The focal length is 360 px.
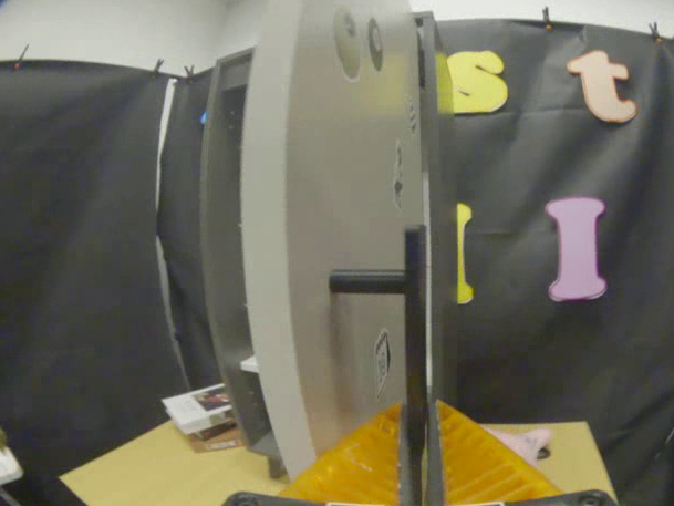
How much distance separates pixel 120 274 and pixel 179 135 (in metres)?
0.608

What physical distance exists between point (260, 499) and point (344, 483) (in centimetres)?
2.8

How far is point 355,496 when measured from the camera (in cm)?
7.4

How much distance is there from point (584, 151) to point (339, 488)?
915 mm

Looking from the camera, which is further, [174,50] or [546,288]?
[174,50]

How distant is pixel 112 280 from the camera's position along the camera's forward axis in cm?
104.3

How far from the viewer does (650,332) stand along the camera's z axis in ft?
2.009

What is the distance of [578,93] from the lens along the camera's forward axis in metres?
0.659

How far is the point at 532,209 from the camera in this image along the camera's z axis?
75.3cm

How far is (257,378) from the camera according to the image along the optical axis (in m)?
0.647

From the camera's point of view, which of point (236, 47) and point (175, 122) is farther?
point (236, 47)

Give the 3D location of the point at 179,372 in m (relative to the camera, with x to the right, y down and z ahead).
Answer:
(-0.632, 0.506, 1.205)

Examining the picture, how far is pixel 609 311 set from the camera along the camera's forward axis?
2.208 ft

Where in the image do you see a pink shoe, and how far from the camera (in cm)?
[526, 441], 54.1 cm

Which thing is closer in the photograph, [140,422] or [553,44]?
[553,44]

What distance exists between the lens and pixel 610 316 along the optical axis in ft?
2.202

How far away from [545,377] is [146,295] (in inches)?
51.32

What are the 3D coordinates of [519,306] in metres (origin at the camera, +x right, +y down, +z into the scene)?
(0.445, 0.151, 0.786)
